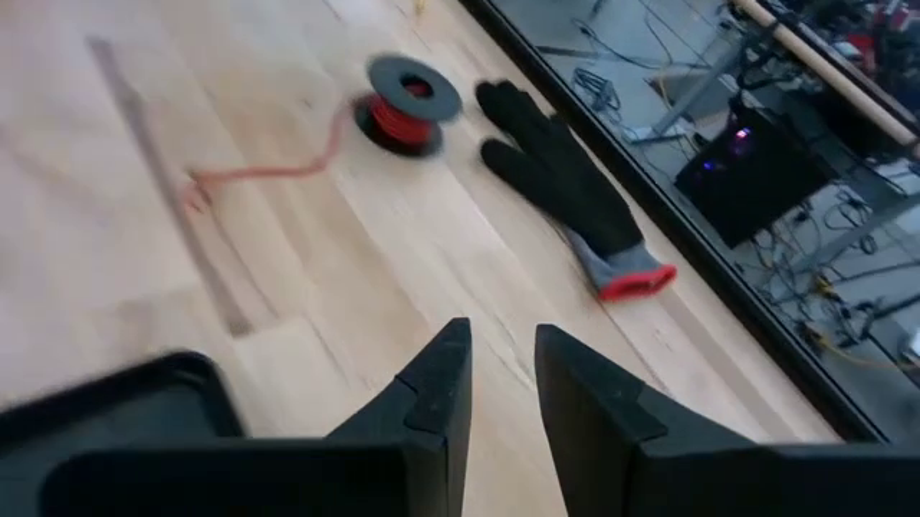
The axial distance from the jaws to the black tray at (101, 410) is 3.3 cm.
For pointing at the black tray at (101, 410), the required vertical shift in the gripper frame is down.
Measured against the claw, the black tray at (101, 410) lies left.
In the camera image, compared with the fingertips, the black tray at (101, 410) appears lower.
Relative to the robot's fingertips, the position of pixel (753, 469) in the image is lower.
